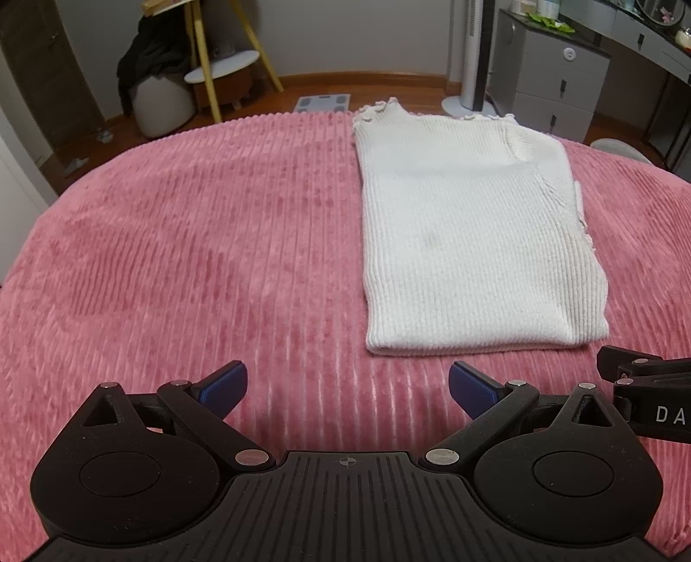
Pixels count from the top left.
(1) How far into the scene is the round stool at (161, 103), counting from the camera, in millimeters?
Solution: 1186 mm
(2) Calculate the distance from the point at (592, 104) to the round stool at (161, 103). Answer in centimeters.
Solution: 193.4 cm
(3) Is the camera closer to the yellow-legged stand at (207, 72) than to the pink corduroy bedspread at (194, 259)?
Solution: nope
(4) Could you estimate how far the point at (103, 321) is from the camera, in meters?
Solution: 0.265 m
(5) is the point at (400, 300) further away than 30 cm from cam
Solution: nope
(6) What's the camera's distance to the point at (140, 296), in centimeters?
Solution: 27.6 cm
